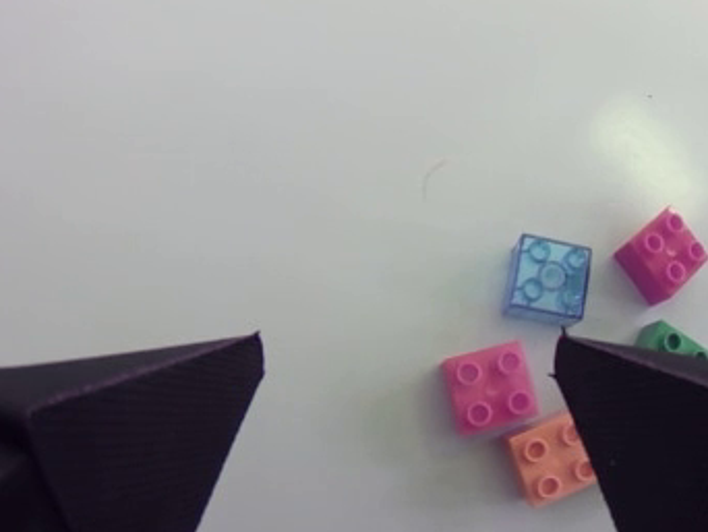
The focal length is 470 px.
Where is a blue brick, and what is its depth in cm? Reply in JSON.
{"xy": [551, 276], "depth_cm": 18.3}
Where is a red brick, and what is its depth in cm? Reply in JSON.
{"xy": [491, 388], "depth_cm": 16.7}
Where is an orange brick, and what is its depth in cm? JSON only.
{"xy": [551, 458], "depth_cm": 15.6}
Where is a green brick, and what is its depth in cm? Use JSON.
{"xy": [671, 336], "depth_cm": 16.8}
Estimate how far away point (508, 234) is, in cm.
20.8
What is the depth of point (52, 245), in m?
0.216
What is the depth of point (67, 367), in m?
0.060
